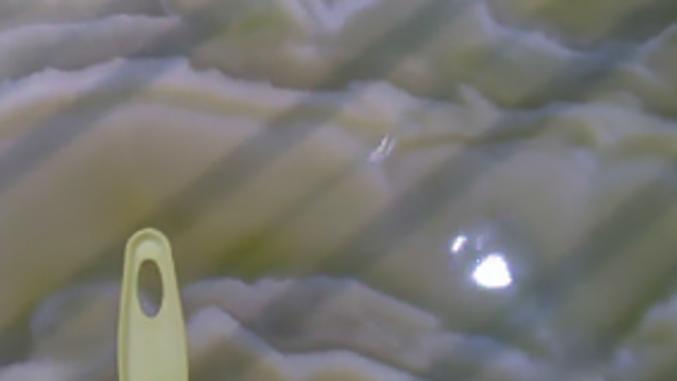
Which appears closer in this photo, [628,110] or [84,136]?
[84,136]

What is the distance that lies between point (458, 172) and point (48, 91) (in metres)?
0.12

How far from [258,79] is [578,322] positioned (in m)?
0.11

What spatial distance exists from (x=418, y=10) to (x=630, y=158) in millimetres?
74

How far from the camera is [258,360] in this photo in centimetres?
29.1

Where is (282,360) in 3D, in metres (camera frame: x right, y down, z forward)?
(-0.015, 0.046, 0.292)

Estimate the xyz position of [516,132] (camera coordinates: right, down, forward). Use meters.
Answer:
(0.050, -0.017, 0.321)

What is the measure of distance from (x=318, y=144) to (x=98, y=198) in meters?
0.06

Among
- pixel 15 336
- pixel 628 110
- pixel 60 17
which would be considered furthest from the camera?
pixel 628 110

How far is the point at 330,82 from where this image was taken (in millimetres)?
314

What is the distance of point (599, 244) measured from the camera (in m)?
0.32

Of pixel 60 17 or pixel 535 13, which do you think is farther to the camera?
pixel 535 13

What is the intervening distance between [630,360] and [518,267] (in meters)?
0.04

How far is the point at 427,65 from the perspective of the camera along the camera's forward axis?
32.1cm

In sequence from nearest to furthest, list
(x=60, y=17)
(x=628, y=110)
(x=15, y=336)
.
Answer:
(x=15, y=336)
(x=60, y=17)
(x=628, y=110)

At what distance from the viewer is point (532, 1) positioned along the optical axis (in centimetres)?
33.2

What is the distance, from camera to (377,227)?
0.31m

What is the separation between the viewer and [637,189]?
323 millimetres

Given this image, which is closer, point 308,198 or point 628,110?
point 308,198

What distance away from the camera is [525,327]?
307 millimetres

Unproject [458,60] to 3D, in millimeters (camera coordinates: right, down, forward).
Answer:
(34, -38, 323)

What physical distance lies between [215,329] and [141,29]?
0.293 feet

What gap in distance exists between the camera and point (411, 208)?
0.31m
